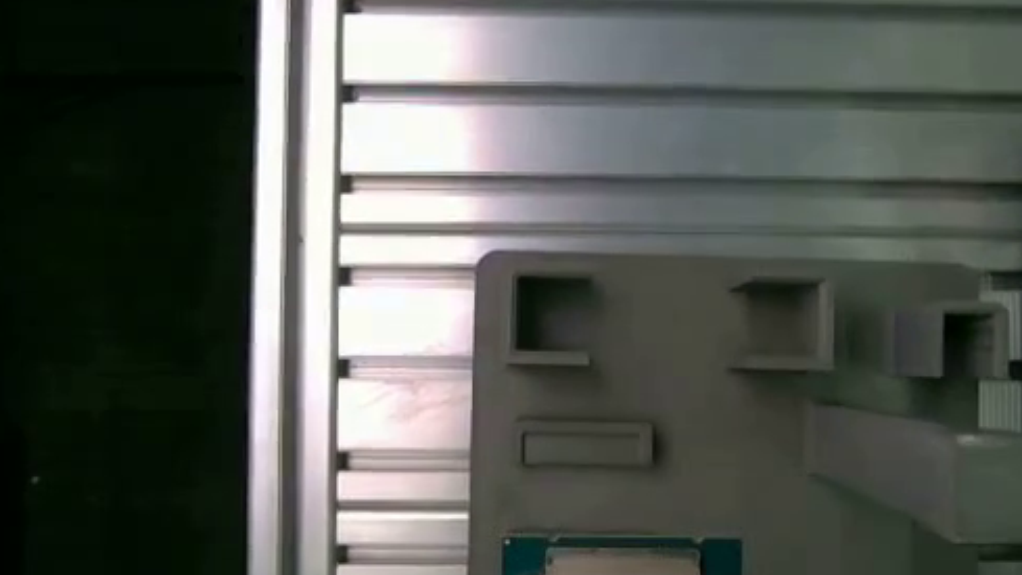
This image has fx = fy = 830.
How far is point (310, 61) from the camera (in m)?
0.362
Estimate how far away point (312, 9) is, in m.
0.362
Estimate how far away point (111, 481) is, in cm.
116.2
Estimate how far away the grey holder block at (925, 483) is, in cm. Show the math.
True span ~ 2.8 cm
Edge pixels: (919, 524), (936, 423)
Span in pixels = sqrt((936 - 919)**2 + (524 - 423)**2) = 102 px
Distance = focal length * true span / span in pixels = 830 * 2.8 / 102 = 22.8 cm
